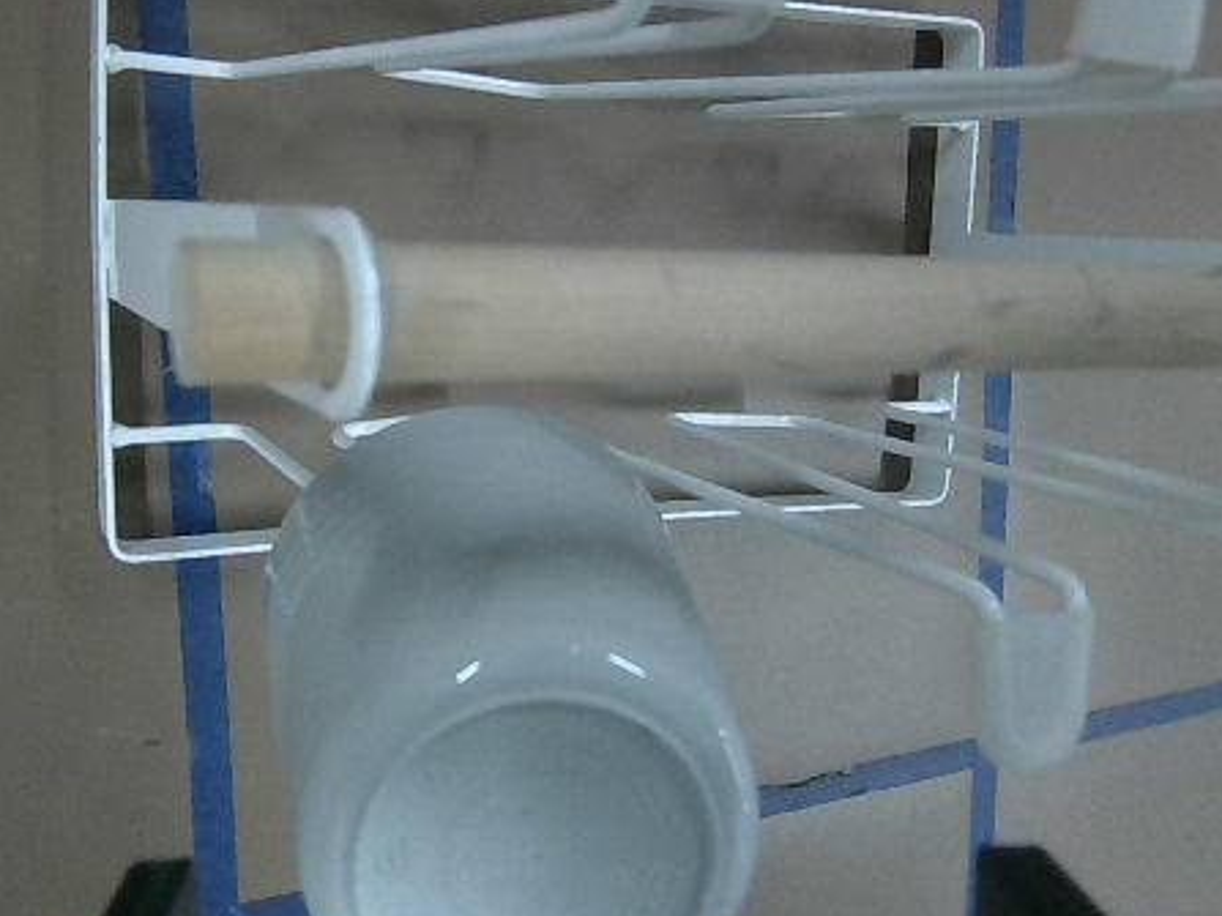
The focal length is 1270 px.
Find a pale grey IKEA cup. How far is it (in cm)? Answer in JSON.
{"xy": [512, 734], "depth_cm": 14.9}
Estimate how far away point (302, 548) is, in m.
0.200
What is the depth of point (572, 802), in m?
0.152
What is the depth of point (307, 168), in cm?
28.6
